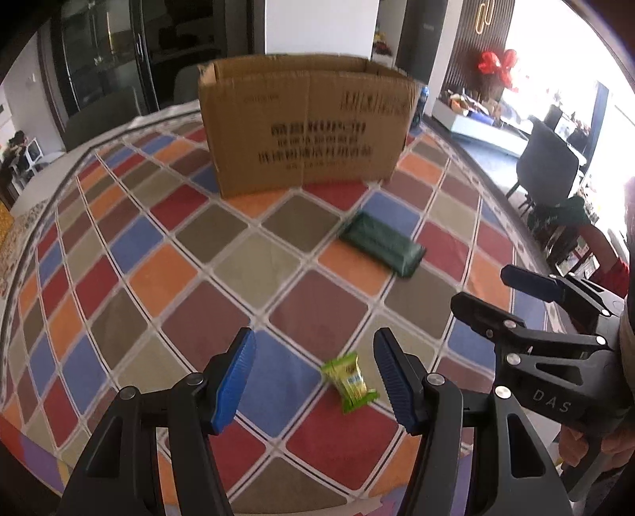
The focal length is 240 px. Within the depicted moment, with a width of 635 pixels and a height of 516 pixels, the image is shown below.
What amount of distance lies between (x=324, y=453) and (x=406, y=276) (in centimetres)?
17.8

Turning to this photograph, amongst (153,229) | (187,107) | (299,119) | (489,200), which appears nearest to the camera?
(299,119)

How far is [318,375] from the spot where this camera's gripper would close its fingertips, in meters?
0.07

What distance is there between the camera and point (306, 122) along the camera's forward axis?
8.45 inches

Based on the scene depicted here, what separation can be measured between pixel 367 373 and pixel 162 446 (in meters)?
0.19

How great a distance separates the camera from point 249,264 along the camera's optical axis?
0.766 ft

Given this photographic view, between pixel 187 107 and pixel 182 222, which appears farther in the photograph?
pixel 187 107

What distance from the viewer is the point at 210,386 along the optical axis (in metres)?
0.07

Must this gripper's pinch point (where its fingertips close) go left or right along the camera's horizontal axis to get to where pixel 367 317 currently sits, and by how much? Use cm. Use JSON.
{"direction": "right", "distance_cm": 4.8}

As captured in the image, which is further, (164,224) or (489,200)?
(489,200)

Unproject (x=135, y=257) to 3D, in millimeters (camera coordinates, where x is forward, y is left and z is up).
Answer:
(229, 210, 14)

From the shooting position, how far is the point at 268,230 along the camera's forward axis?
257 mm

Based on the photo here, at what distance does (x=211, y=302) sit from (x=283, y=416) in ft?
0.39

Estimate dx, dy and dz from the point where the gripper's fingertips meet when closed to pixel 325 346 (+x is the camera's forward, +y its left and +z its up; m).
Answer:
(0.065, -0.009, -0.028)

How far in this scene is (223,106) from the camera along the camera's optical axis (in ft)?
0.58

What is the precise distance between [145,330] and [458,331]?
0.30 metres

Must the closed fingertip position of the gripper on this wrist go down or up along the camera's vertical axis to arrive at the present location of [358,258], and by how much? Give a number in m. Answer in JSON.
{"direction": "up", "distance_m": 0.046}

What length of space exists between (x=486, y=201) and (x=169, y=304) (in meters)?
0.47

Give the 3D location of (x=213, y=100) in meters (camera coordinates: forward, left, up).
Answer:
(0.168, 0.091, 0.154)

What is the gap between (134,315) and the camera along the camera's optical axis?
0.19 metres

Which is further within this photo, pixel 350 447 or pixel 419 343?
pixel 419 343

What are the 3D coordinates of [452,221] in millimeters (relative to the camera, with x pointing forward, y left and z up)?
(287, -185, 65)

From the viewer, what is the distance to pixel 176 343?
185 mm

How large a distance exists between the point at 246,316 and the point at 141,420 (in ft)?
0.50

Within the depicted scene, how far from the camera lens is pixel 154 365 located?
0.17m

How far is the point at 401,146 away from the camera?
0.864 feet

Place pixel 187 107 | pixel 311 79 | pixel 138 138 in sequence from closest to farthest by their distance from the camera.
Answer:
pixel 311 79 < pixel 138 138 < pixel 187 107
